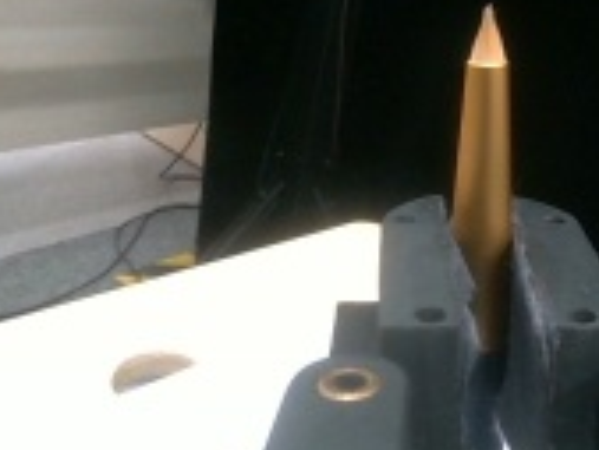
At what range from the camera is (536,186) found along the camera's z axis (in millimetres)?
1227

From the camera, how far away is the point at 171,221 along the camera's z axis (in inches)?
82.64

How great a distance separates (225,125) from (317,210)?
27.2 cm

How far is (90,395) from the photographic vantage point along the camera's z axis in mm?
396

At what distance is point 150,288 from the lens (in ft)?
1.60

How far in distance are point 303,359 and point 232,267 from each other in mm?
129

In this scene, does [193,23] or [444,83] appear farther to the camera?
[193,23]

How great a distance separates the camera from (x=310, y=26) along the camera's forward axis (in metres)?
1.42

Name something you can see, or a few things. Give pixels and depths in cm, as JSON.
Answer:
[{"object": "gold cone", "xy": [483, 171], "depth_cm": 9.6}]

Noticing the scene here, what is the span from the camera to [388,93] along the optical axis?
4.637ft

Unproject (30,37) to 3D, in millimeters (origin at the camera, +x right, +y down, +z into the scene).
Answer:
(-507, -360, 1542)

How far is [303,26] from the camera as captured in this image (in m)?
1.42

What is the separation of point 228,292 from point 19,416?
0.498 ft

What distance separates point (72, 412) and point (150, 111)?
5.030 feet

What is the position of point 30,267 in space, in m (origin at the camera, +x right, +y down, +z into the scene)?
(-0.587, 0.093, 1.796)

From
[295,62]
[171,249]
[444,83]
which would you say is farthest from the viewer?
[171,249]

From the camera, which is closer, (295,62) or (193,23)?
(295,62)

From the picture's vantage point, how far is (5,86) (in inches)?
61.08
